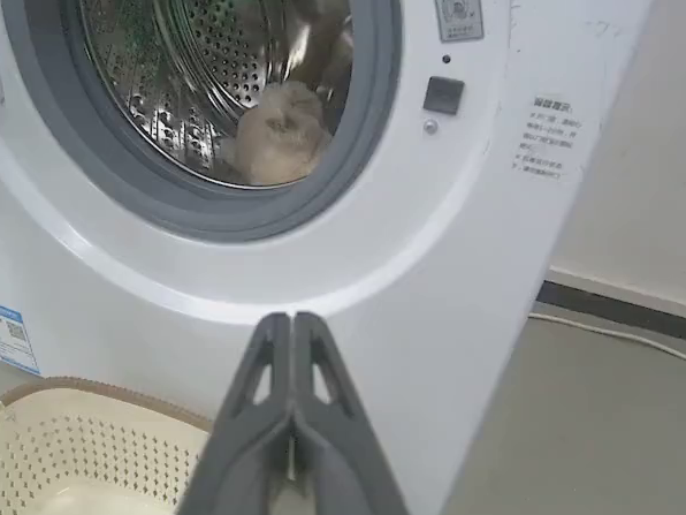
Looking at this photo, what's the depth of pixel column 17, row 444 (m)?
~0.545 metres

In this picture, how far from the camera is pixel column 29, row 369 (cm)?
~70.3 centimetres

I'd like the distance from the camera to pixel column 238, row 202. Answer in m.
~0.527 metres

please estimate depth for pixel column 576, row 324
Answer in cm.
~99.5 centimetres

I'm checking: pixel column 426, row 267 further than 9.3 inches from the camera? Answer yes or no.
yes

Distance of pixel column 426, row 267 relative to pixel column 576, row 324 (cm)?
~66.0 centimetres

